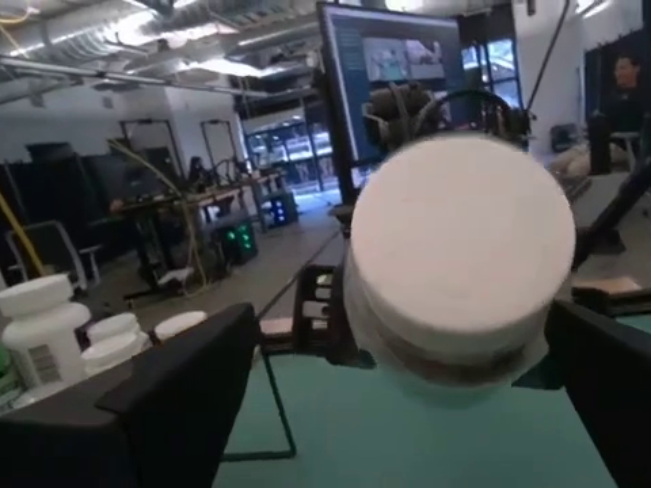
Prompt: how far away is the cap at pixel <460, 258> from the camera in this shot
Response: 9.6 centimeters

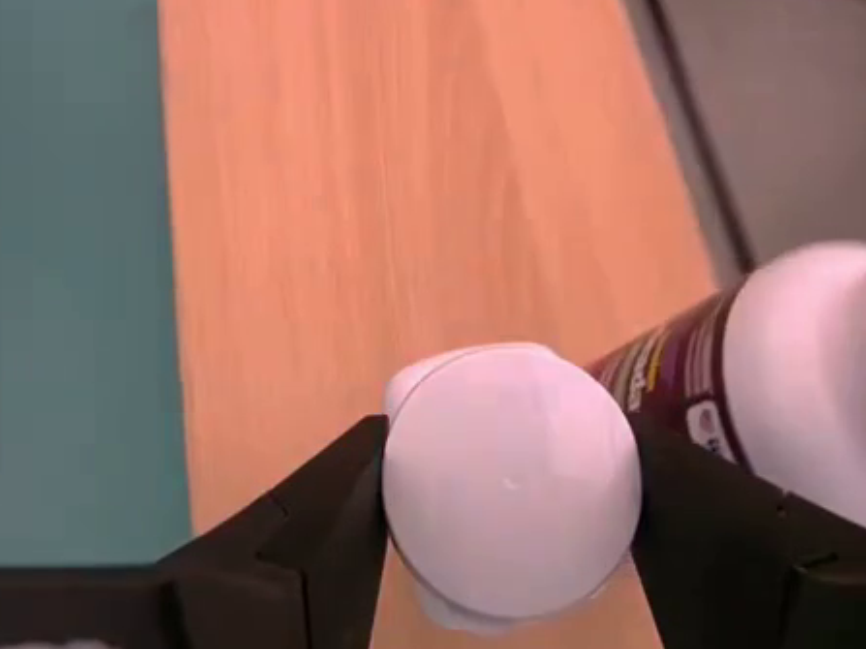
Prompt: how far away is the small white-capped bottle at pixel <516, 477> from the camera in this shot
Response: 8.9 centimeters

